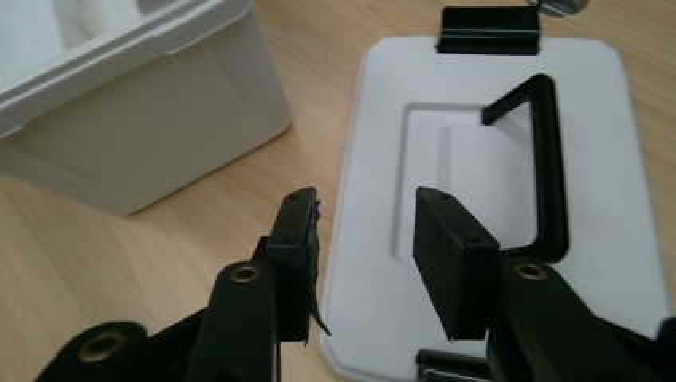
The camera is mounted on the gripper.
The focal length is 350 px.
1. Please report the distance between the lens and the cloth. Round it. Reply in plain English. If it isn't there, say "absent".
absent
2. Estimate the true distance between the black latch at [488, 31] and the surface at [311, 70]. Round it. Reply in plain English. If it isn't there, say "absent".
roughly 14 centimetres
3. What's the camera depth reading for the surface at [45, 331]? Round it. Reply in plain English.
Roughly 24 centimetres from the viewpoint.
